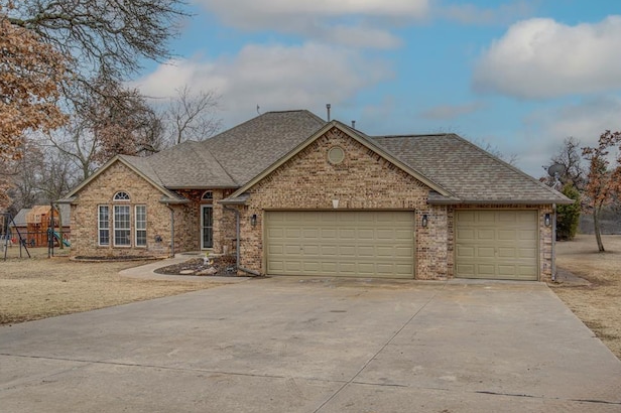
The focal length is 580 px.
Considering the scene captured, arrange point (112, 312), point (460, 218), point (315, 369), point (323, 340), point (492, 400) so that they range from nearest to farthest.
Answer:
point (492, 400), point (315, 369), point (323, 340), point (112, 312), point (460, 218)

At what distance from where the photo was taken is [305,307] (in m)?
12.5

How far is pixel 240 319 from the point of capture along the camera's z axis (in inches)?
437

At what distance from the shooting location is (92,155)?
40251 millimetres

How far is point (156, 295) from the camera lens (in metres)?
15.0

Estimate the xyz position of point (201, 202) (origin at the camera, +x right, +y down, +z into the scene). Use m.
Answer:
(-5.00, -0.16, 26.52)

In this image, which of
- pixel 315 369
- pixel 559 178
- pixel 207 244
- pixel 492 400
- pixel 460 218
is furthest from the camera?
pixel 559 178

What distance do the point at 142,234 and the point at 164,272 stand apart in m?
5.74

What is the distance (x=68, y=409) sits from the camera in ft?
19.7

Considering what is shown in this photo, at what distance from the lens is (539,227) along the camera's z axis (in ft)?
56.9

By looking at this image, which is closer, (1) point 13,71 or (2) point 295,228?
(1) point 13,71

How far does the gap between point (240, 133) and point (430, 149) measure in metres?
11.9

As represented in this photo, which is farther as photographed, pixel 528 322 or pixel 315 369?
pixel 528 322

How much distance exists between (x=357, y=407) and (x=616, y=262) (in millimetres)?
21547

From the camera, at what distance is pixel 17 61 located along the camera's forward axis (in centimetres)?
948

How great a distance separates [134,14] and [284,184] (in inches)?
331

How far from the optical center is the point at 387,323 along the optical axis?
10436 mm

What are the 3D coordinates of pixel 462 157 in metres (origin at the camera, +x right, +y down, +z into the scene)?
(5.29, -1.70, 20.16)

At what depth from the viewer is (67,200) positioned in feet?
86.2

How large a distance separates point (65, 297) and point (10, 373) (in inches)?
313

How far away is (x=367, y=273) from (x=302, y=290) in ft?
11.3

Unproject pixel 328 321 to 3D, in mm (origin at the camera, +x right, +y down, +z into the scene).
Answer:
(327, 2138, 10748)

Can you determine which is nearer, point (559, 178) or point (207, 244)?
point (207, 244)
